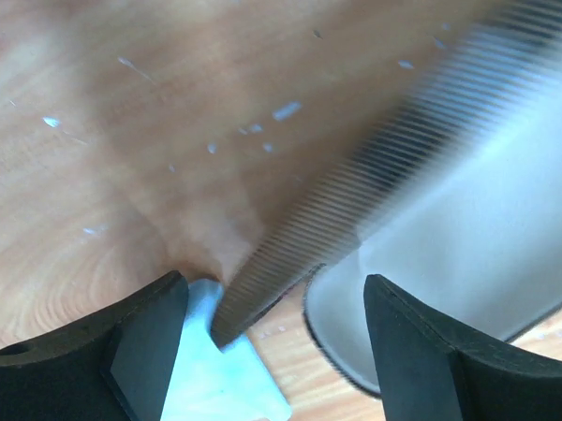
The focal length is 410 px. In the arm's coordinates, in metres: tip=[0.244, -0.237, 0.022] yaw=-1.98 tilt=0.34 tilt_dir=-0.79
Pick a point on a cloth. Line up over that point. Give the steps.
Cloth: at (220, 388)
Spot straight below the gripper: (273, 263)
Error right in the image ≈ -0.025 m
Error up in the image ≈ -0.080 m
Image right, in the arm's axes = (cos(yaw), sin(yaw)) = (cos(-1.98), sin(-1.98)) = (-0.398, -0.917)
Image up, in the arm's axes = (-sin(yaw), cos(yaw)) = (0.917, -0.398)
Move = error right * image right + error up * image up = -0.025 * (-0.398, -0.917) + (-0.080) * (0.917, -0.398) = (-0.063, 0.055) m
New position = tip + move = (0.244, -0.237) + (-0.063, 0.055) = (0.181, -0.182) m
Length of the move = sqrt((-0.063)^2 + 0.055^2) = 0.084 m
Lined up before moving (within 0.02 m)? 0.084 >= 0.02, so no
